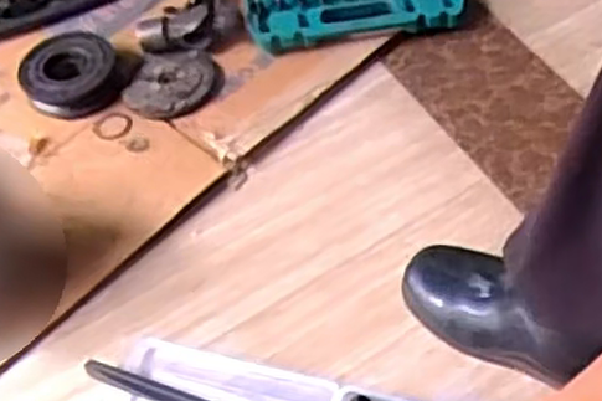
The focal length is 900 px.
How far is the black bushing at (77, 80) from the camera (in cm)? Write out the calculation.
Endpoints: (16, 75), (123, 75)
True size ~ 11.7 cm
Size in the image = 123 - 16 = 107 px
Distance from the camera = focal length * true size / size in the image = 900 * 11.7 / 107 = 98.4 cm
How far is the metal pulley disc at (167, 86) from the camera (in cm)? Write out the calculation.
Endpoints: (121, 94), (223, 82)
True size ~ 11.3 cm
Size in the image = sqrt((223 - 121)**2 + (94 - 82)**2) = 103 px
Distance from the camera = focal length * true size / size in the image = 900 * 11.3 / 103 = 98.7 cm
